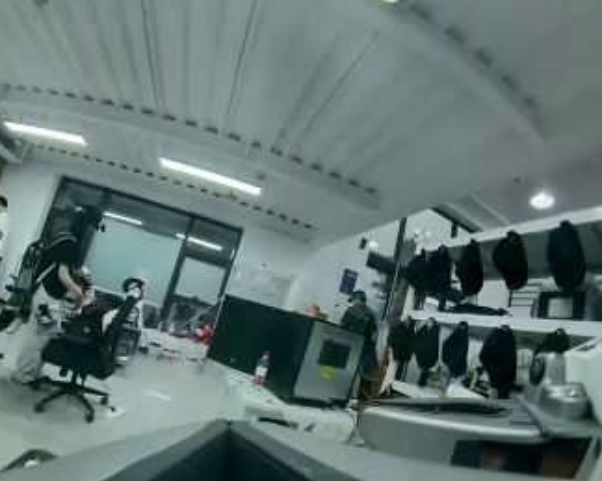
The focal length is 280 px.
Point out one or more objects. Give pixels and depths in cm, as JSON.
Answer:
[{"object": "office chair", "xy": [77, 357], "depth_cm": 145.7}]

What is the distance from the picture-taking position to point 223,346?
5.379ft

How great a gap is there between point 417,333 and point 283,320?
0.740 metres

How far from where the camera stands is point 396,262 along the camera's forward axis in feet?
19.914

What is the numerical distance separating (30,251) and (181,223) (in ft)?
9.872

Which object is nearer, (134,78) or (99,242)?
(134,78)

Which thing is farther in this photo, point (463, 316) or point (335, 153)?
point (335, 153)

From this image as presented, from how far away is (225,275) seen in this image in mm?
4624

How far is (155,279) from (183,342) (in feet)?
3.945

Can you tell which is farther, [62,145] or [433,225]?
[433,225]

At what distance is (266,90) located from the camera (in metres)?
2.240

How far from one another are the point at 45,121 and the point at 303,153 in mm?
3528

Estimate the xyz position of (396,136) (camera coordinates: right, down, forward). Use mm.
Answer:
(837, -893, 2463)

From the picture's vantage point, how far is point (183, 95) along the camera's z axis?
238.6 centimetres

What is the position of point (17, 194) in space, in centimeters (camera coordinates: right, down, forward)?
(-463.9, -102.8, 324.2)

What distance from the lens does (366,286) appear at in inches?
214.18

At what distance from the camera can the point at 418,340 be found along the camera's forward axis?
1.437 meters

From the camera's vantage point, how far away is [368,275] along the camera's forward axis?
552.2 cm
